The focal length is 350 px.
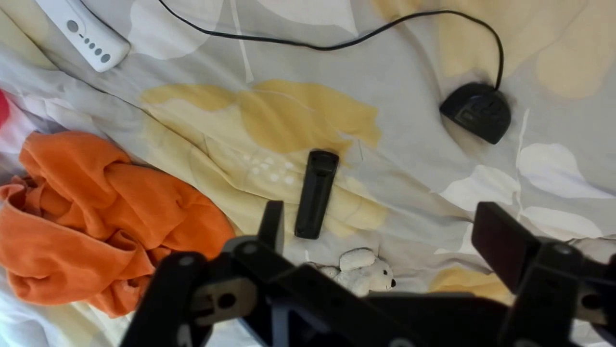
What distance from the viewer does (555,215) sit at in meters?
0.62

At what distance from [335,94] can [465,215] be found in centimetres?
33.0

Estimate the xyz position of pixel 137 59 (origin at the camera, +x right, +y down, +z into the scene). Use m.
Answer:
(-0.252, -0.168, 0.514)

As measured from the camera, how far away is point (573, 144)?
56.0 cm

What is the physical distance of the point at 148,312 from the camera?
86 mm

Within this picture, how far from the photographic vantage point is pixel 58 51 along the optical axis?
1.694ft

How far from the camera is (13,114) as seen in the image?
1.885ft

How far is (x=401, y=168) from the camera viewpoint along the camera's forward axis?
59.4 cm

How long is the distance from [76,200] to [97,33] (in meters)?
0.26

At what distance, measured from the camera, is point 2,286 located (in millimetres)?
739

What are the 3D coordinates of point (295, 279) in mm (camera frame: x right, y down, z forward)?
(-4, 27, 92)

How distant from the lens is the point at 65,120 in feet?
1.88

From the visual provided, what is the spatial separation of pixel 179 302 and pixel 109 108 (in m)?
0.56

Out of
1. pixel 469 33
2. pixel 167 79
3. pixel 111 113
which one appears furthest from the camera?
pixel 111 113

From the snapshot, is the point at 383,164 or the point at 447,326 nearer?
the point at 447,326

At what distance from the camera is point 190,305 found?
92 millimetres

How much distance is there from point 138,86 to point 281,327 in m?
0.54

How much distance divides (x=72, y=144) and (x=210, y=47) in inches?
10.25

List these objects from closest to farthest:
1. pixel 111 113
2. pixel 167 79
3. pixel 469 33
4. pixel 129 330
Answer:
1. pixel 129 330
2. pixel 469 33
3. pixel 167 79
4. pixel 111 113

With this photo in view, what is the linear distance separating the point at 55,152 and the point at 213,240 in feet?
0.99

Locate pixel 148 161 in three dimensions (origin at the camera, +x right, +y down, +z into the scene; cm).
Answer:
(-27.0, -2.2, 58.9)

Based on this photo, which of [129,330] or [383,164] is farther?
[383,164]
